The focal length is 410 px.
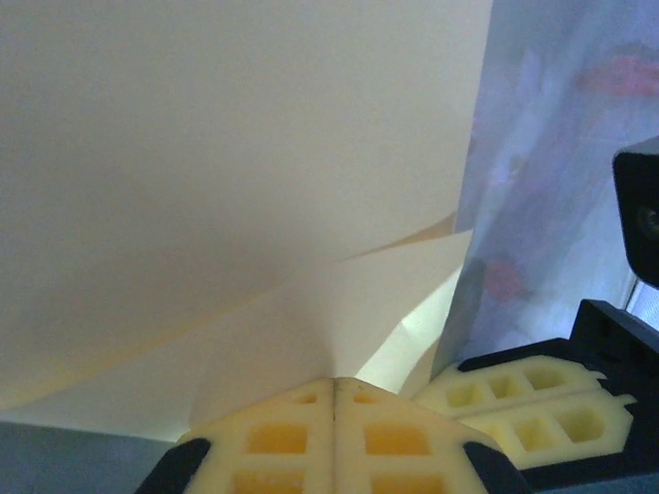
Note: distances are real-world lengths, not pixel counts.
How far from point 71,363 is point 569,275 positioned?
0.22 m

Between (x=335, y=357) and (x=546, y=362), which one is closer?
(x=335, y=357)

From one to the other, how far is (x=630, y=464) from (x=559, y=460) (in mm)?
13

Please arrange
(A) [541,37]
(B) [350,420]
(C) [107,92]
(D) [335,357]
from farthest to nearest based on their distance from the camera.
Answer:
1. (A) [541,37]
2. (D) [335,357]
3. (B) [350,420]
4. (C) [107,92]

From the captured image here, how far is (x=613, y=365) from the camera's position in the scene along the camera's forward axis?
118 mm

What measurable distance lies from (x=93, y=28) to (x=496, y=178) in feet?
0.35

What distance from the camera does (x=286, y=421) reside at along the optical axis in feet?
0.23

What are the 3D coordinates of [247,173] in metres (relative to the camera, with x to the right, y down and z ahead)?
(-0.013, -0.012, 0.064)

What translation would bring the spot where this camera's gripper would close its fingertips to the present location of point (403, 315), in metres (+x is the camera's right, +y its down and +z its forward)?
(0.018, -0.012, 0.011)

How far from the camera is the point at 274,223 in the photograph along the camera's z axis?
0.230 feet

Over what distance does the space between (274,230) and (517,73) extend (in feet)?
0.28

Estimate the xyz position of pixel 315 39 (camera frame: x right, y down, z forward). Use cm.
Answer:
(-0.2, -3.3, 6.5)

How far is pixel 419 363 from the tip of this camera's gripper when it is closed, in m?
0.04

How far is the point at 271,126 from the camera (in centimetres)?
6.4

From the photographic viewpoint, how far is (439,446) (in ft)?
0.21

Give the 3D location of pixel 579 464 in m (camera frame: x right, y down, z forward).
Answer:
(0.056, 0.048, 0.089)

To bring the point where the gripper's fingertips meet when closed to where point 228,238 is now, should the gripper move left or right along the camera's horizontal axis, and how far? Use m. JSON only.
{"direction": "left", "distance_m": 0.017}

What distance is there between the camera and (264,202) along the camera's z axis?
6.7cm

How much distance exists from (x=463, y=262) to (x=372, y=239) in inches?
1.80

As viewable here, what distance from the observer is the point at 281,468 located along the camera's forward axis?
5.9 cm

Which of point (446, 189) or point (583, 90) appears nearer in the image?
point (446, 189)

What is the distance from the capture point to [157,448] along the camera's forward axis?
0.220 ft

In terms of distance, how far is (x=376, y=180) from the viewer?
0.09 m

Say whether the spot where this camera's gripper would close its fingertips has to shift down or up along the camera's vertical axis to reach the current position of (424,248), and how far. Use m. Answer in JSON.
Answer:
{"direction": "up", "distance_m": 0.029}

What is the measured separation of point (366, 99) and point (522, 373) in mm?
95

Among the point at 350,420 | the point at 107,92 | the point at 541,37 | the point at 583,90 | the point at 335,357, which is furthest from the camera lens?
the point at 583,90

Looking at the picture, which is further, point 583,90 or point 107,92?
point 583,90
